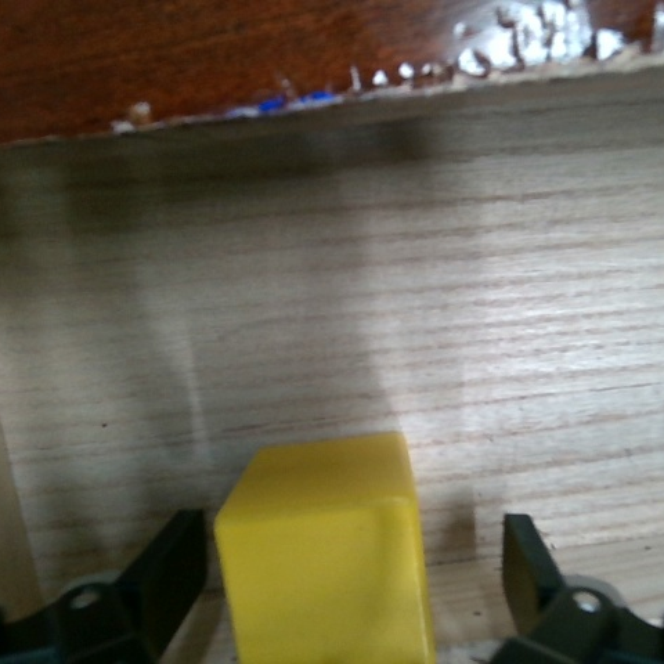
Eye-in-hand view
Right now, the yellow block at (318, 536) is 39 mm from the gripper tips.
